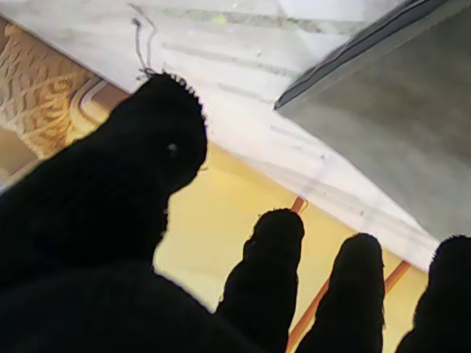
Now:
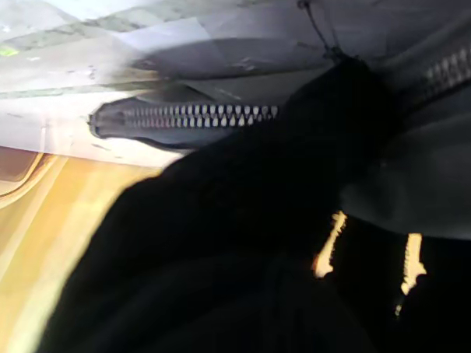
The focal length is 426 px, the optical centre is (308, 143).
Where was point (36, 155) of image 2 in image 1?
hidden
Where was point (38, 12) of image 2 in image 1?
[266, 2]
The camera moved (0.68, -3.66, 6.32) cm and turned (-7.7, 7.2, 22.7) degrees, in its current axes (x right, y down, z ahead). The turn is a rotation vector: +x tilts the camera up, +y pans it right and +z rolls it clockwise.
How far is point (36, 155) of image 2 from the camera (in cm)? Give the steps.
Same point in image 1: hidden, so can't triangulate
Depth ≈ 53.4 cm
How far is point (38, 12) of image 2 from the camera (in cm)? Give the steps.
Same point in image 1: (266, 2)
Lens distortion: small
Without the rotation = (266, 2) rotated by (7.7, -7.2, -22.7) degrees = (141, -28)
Disparity in x = 141 - 38 = 103 px
Pixels from centre = 141 - 308 = -167 px
Depth = (focal length · move right - pixels from centre · move ahead) / disparity = (426 · 0.68 - (-167) · 6.32) / 103 = (289.68 - (-1055.44)) / 103 = 1345.12 / 103 = 13.1 cm
